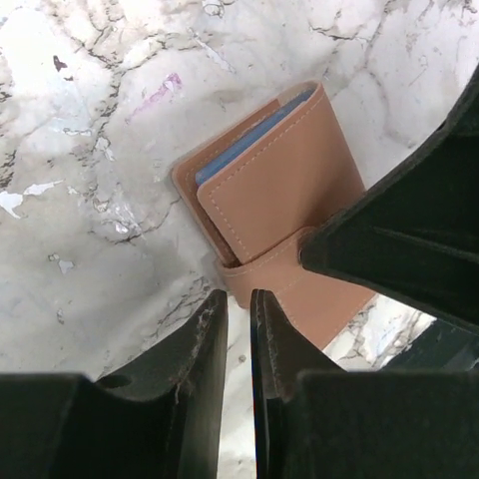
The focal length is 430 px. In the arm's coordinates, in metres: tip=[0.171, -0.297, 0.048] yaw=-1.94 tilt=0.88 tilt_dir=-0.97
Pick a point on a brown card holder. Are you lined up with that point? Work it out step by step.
Brown card holder: at (289, 182)
Spot straight below the gripper: (194, 276)
Error right in the image: about 0.034 m
Error up in the image: about 0.039 m
Image right, in the arm's axes = (cos(yaw), sin(yaw)) = (cos(-1.94), sin(-1.94)) = (-0.361, -0.933)
Image up, in the arm's axes = (-sin(yaw), cos(yaw)) = (0.933, -0.361)
Move = error right * image right + error up * image up = 0.034 * (-0.361, -0.933) + 0.039 * (0.933, -0.361) = (0.024, -0.046) m
Target = tip + move = (0.171, -0.297) + (0.024, -0.046) = (0.195, -0.343) m
Distance to move = sqrt(0.024^2 + (-0.046)^2) = 0.052 m
Lined up (within 0.02 m)? 0.052 >= 0.02, so no
